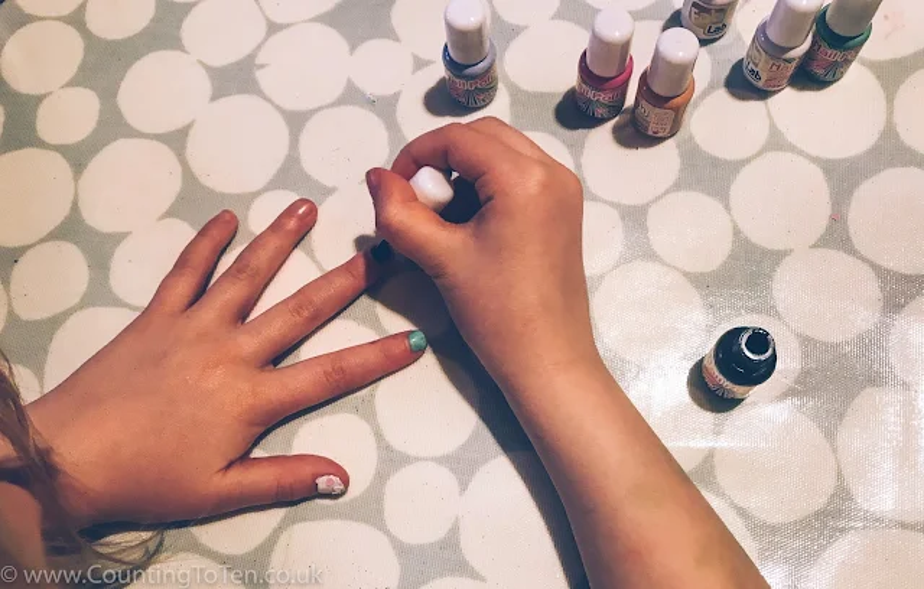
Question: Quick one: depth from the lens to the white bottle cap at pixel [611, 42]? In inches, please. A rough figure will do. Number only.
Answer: 17

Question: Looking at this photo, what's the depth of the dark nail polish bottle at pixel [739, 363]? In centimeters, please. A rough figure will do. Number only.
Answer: 41

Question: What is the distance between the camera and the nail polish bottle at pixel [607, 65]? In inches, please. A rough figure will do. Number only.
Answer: 17

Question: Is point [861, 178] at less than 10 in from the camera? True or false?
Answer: False

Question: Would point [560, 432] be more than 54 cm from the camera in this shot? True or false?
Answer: False

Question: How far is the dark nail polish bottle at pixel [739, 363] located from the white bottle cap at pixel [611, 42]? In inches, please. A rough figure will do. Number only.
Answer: 5

